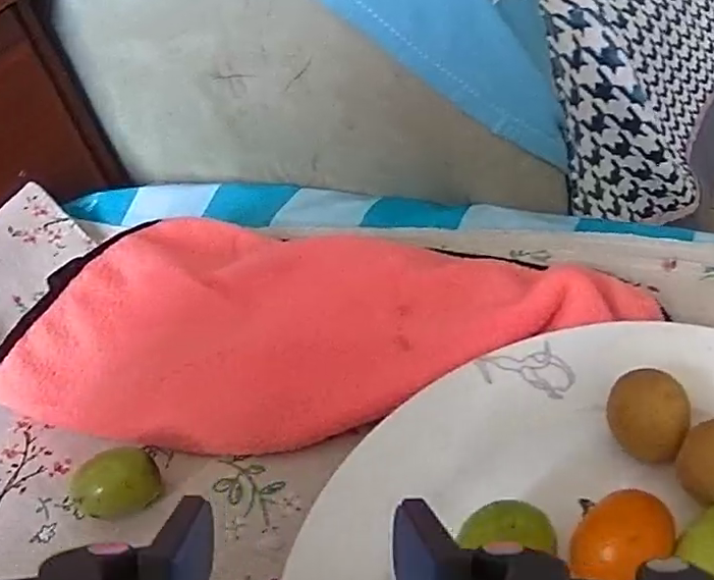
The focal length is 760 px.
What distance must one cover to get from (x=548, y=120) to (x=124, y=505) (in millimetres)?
255

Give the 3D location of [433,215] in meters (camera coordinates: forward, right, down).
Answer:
(0.377, 0.038, -0.037)

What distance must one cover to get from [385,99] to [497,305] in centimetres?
13.3

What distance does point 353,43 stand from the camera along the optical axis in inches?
13.75

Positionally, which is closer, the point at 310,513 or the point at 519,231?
the point at 310,513

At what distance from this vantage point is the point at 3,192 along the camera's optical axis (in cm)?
45.2

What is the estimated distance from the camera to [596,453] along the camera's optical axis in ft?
0.773

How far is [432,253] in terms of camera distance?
320 millimetres

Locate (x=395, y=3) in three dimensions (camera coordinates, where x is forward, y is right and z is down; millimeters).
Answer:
(318, 18, -126)

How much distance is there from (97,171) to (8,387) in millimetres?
235

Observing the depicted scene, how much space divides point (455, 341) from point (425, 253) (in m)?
0.055

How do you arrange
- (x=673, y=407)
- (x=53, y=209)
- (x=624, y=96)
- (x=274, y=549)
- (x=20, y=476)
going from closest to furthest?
(x=673, y=407), (x=274, y=549), (x=20, y=476), (x=624, y=96), (x=53, y=209)

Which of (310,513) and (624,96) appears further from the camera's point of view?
(624,96)

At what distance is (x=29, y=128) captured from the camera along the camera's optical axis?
0.461 metres

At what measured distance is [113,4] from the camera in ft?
1.378

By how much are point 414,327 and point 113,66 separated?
0.300m

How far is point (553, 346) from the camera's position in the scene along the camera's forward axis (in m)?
0.262

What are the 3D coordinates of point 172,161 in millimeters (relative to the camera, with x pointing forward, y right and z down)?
(500, -124, -88)

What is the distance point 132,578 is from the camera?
91 millimetres

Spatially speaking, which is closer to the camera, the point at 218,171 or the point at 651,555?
the point at 651,555

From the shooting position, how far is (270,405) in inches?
11.05

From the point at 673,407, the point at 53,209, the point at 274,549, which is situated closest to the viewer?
the point at 673,407

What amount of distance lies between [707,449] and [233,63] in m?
0.314
